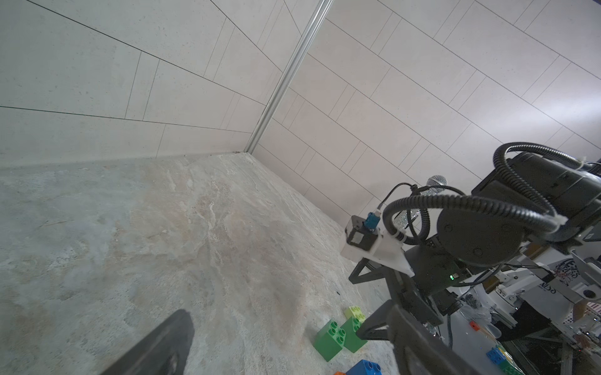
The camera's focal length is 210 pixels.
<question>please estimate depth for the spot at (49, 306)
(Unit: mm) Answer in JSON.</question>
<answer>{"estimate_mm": 206}</answer>
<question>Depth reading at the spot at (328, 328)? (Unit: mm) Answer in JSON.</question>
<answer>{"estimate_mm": 332}</answer>
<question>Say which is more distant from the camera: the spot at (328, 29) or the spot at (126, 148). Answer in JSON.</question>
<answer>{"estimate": "spot at (328, 29)"}</answer>
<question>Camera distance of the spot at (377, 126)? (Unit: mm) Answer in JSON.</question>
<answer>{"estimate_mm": 780}</answer>
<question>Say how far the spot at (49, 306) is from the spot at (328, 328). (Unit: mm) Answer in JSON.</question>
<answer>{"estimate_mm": 336}</answer>
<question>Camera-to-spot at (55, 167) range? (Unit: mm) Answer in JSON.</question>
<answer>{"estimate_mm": 323}</answer>
